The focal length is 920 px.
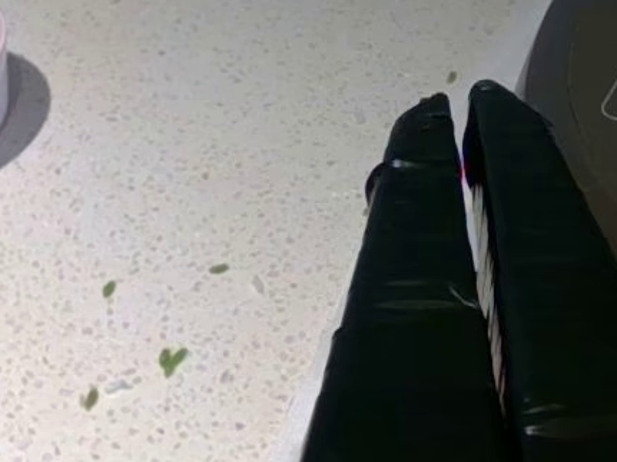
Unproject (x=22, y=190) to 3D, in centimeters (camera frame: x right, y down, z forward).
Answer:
(-13.1, -2.0, 44.4)

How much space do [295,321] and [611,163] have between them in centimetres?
23.3

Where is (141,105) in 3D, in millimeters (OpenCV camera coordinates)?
(-84, -65, 481)

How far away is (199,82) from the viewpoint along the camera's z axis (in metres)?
0.490

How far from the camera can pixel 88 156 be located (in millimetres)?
456

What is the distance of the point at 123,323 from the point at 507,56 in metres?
0.244

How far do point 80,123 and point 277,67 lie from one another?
0.342 ft

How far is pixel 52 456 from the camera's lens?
0.352 meters

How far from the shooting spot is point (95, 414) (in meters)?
0.362

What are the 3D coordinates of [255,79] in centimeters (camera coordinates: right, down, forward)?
(-2.6, -8.0, 48.7)

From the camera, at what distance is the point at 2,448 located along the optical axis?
1.167 ft

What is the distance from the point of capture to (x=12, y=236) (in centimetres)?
42.5

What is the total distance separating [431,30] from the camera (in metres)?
0.507

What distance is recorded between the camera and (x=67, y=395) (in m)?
0.368

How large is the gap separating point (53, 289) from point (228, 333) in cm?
7.9

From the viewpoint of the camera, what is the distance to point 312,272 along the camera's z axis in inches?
15.70

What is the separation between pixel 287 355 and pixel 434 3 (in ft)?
0.820

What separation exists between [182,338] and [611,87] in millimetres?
244
